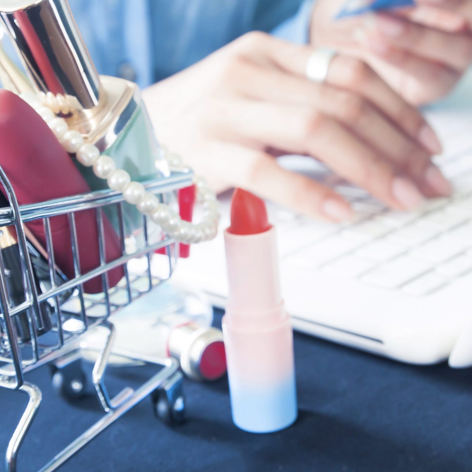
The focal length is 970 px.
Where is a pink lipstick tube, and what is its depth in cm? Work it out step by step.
Location: (258, 335)
Edges: (244, 192), (267, 431)
Apparent span = sqrt((267 - 244)^2 + (431 - 192)^2) = 240 px
True span ≈ 7.4 cm
Depth = focal length * true span / apparent span = 970 * 7.4 / 240 = 29.9 cm
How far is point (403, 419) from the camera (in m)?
0.303
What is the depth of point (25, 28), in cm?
26.9
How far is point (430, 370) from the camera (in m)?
0.324
